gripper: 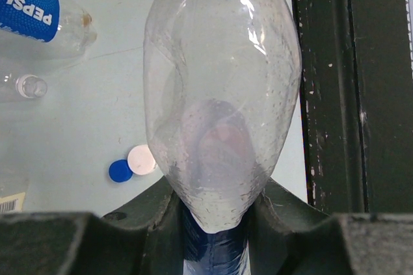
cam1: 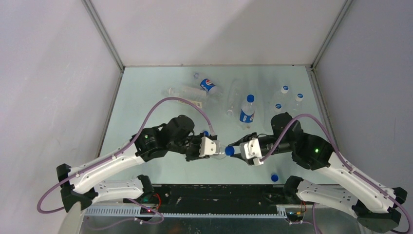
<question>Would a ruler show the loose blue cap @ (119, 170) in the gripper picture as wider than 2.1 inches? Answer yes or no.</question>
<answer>no</answer>
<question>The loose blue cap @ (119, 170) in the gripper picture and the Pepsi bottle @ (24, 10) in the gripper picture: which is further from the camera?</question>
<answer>loose blue cap</answer>
